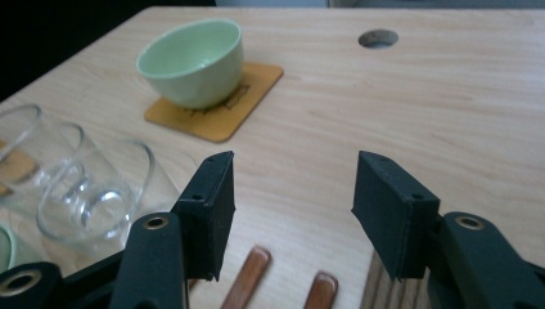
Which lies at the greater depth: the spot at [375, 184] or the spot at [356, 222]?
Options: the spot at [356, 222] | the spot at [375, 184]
the spot at [356, 222]
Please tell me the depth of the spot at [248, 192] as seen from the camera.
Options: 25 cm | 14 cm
25 cm
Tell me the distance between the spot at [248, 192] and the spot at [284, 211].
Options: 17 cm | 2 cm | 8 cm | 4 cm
4 cm
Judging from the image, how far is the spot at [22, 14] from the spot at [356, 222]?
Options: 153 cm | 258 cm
153 cm
